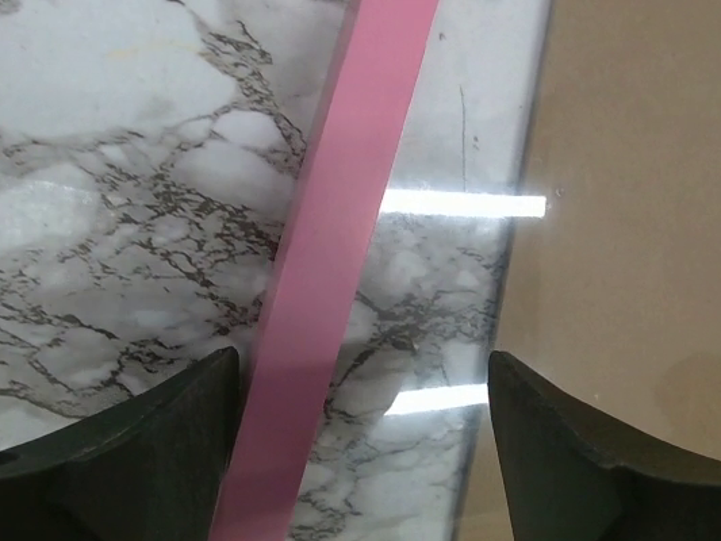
The depth of the surface at <96, 350> is 0.143 m.
The depth of the surface at <582, 528> is 0.075 m.
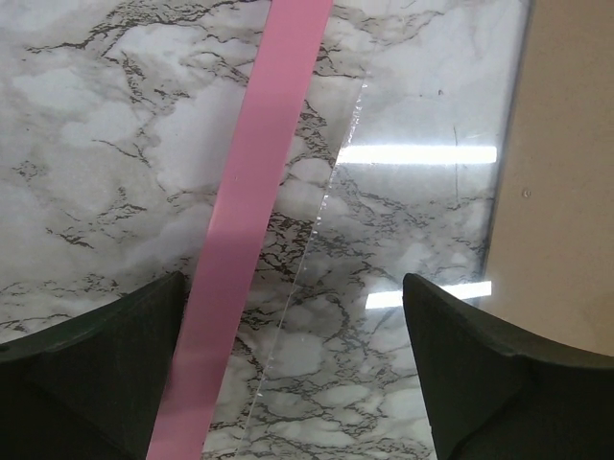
The depth of the surface at <440, 320> is 0.104 m.
The depth of the surface at <471, 134> is 0.169 m.
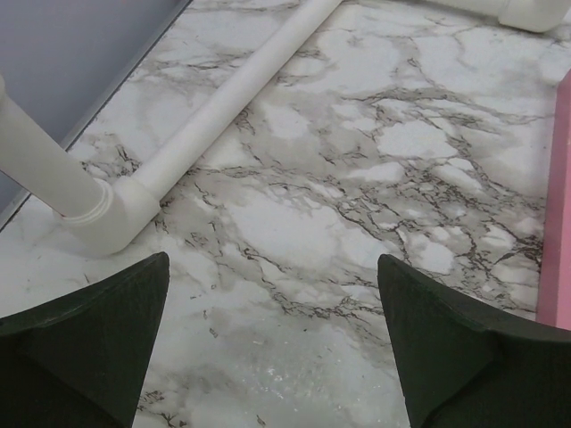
The depth of the surface at <553, 62> is 0.306 m.
The depth of the surface at <218, 315> is 0.209 m.
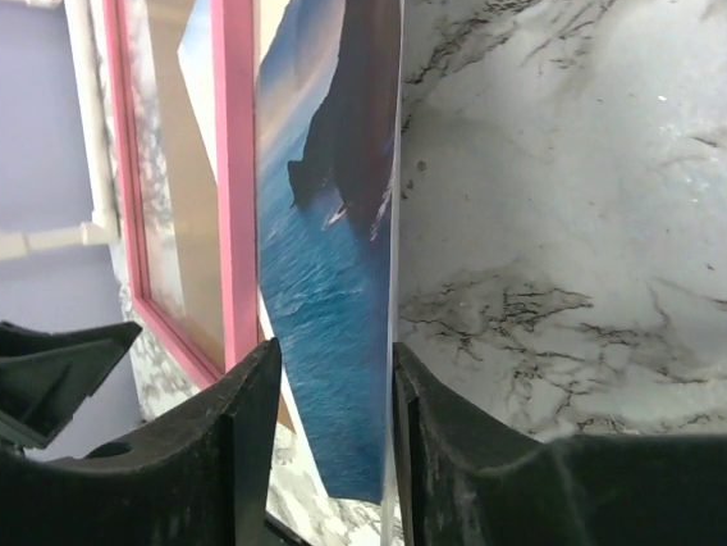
The depth of the surface at <556, 387> is 0.205 m.
The depth of the surface at <27, 132> is 0.797 m.
